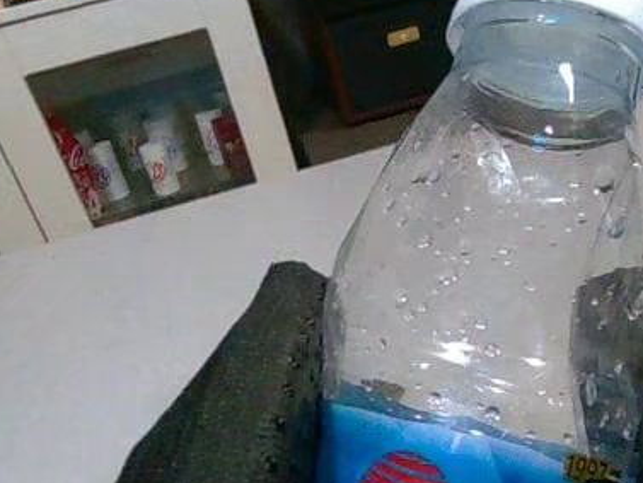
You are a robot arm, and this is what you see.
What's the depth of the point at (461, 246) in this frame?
About 7.5 centimeters from the camera.

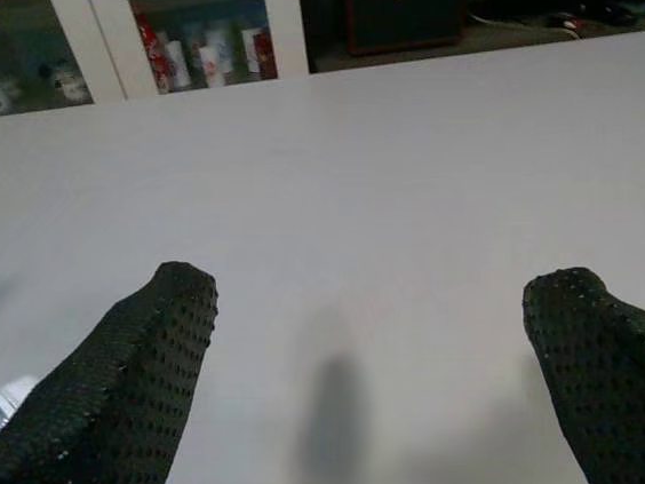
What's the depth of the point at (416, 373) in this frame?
About 16.6 centimeters from the camera.

